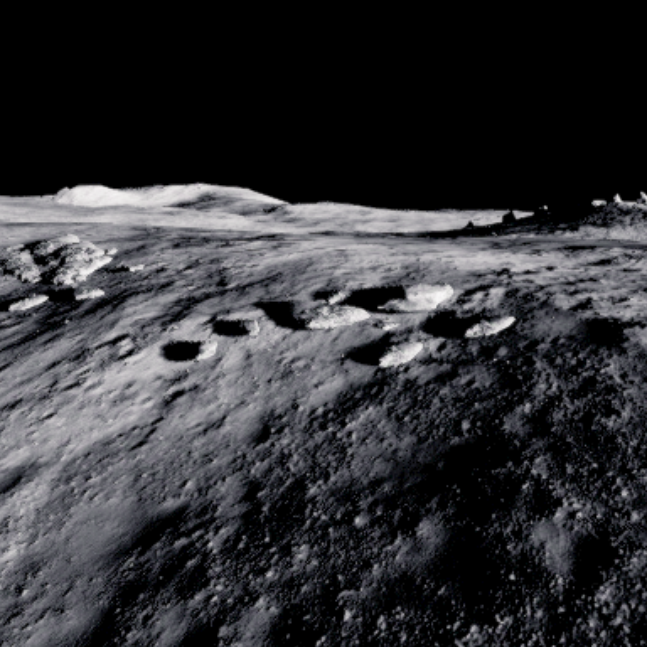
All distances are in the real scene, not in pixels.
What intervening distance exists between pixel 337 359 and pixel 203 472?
12.5 feet

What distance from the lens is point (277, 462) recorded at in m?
8.38

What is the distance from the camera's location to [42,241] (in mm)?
20919

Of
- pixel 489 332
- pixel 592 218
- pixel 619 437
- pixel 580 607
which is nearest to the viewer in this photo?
pixel 580 607

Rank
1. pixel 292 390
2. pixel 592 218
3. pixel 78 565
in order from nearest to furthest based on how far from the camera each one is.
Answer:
pixel 78 565
pixel 292 390
pixel 592 218

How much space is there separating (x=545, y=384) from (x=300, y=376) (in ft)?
13.8

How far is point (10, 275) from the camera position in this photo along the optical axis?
56.8 feet

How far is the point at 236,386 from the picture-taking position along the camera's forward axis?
10.6 metres

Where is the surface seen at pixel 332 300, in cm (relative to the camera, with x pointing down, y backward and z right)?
(-58, -1349, 15)

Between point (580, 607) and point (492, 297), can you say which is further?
point (492, 297)

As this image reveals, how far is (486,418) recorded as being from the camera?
8.78 m

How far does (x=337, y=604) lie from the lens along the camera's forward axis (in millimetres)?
6001

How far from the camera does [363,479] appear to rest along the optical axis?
7.81 metres

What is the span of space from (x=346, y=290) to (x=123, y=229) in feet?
54.3

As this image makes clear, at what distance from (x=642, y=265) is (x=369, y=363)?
15229mm

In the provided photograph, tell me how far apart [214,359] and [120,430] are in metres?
2.61

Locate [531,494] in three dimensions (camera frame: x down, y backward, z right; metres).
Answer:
(2.09, -7.18, 2.50)

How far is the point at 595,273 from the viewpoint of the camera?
59.5 ft

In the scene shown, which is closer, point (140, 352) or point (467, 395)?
point (467, 395)

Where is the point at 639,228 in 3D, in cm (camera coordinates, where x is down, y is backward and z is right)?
(-1053, -6350, 3373)

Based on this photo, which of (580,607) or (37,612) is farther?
(37,612)

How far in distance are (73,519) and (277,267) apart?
11216 mm

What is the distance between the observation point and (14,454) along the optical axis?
9.25 metres
